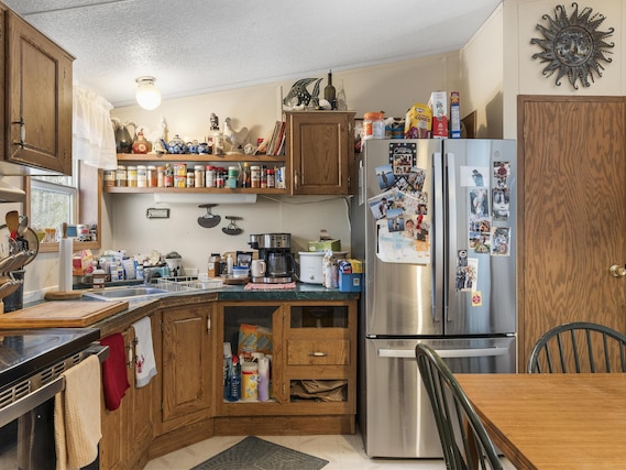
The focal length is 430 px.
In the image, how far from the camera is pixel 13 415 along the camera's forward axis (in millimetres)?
1136

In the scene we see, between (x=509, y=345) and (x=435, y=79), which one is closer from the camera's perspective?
(x=509, y=345)

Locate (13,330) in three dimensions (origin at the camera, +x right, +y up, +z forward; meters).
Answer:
(-1.10, -0.35, 1.59)

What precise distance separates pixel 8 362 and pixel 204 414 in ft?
5.05

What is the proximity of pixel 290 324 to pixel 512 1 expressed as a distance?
2.30m

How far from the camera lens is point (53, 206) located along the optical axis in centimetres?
273

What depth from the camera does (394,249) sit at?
2321mm

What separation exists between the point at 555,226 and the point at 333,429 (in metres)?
1.80

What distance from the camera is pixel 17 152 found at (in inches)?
63.6

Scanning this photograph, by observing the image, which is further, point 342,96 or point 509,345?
point 342,96

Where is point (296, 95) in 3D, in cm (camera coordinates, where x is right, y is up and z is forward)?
(-12, 98, 303)

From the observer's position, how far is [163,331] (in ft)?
7.66

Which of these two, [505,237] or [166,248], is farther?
[166,248]

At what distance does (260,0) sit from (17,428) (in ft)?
6.39

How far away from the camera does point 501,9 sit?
252 centimetres

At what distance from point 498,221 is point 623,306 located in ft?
3.16

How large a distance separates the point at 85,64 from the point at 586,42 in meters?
2.89

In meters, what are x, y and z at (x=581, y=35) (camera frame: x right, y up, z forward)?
(1.57, 1.17, 2.52)

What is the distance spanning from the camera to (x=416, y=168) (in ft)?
7.60

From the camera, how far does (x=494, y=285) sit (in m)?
2.34

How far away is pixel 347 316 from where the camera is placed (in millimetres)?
2636
